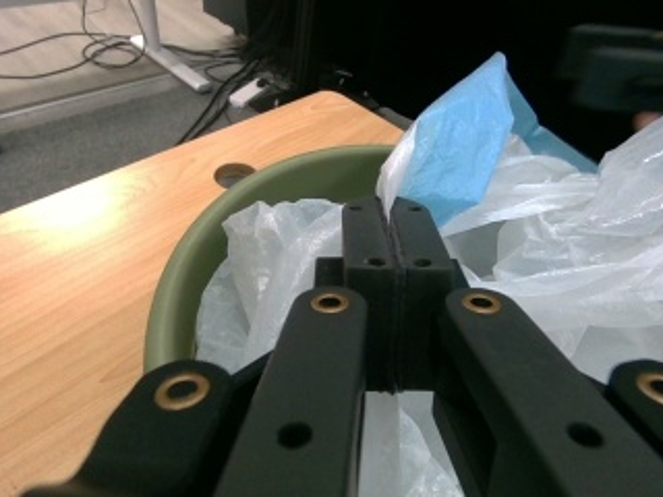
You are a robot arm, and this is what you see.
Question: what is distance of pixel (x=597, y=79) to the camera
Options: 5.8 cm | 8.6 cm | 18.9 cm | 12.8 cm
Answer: 18.9 cm

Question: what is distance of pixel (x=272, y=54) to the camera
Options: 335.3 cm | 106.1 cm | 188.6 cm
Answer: 188.6 cm

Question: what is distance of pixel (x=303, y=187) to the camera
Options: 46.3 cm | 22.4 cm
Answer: 22.4 cm

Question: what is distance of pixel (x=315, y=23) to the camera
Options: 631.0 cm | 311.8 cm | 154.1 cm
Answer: 154.1 cm

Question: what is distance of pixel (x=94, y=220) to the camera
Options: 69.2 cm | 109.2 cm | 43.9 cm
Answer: 43.9 cm

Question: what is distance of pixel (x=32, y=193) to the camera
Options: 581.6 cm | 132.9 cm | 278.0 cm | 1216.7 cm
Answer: 132.9 cm

